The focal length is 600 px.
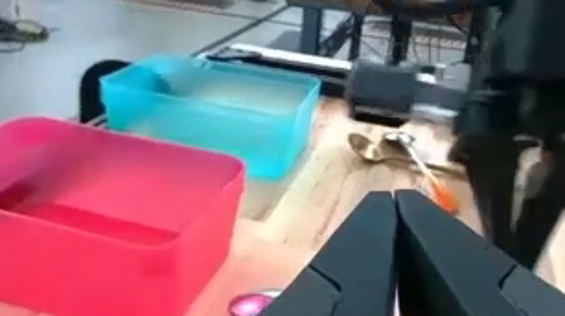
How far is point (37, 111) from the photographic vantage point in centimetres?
289.0

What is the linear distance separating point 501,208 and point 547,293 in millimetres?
211

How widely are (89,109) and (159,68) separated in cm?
9.2

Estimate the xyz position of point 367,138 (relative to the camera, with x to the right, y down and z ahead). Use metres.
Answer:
(0.090, -0.021, 0.618)

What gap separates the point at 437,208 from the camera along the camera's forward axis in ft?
0.31

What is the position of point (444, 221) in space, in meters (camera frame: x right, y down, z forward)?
(0.024, 0.009, 0.088)

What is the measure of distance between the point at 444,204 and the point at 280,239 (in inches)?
6.21

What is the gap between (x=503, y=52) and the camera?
9.39 inches

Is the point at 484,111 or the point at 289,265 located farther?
the point at 289,265

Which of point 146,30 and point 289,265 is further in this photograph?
point 146,30

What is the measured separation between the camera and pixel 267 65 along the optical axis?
0.85 meters

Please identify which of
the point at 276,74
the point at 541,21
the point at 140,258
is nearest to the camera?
the point at 541,21

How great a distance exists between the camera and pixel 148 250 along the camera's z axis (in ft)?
1.06

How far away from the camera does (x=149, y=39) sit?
4.11 metres

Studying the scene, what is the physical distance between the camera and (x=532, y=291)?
66 mm

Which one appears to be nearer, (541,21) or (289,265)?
(541,21)

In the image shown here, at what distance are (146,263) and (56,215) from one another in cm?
16.8

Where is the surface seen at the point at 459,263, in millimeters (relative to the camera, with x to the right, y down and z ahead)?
(22, 13, 75)

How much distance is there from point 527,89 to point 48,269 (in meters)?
0.27

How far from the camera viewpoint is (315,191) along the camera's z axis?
530 millimetres

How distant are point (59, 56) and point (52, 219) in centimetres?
349.0

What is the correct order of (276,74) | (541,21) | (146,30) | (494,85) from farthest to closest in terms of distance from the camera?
(146,30) > (276,74) > (494,85) > (541,21)

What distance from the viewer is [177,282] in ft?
1.13
